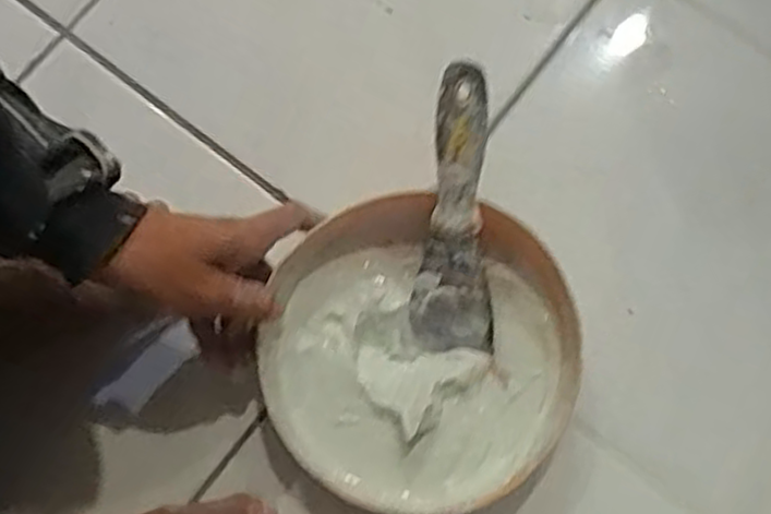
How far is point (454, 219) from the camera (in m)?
0.50
